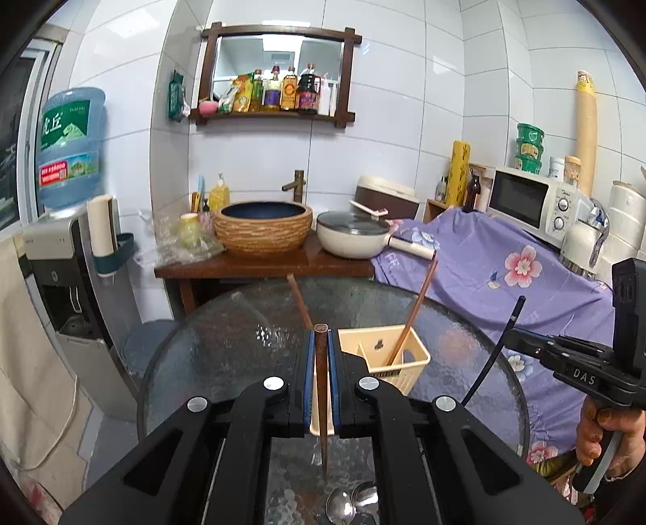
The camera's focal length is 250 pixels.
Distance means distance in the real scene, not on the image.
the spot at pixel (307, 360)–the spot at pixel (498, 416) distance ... 46.8 centimeters
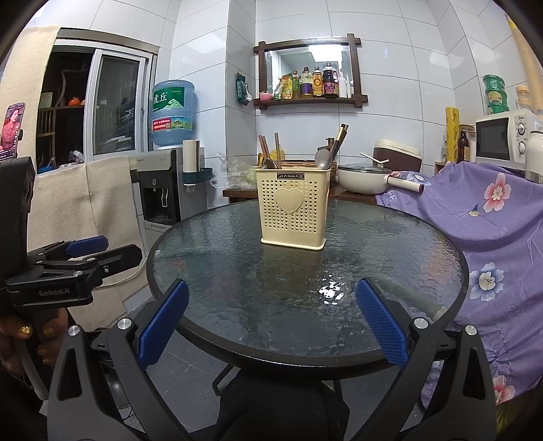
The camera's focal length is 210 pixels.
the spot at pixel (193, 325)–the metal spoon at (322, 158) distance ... 35.2 centimeters
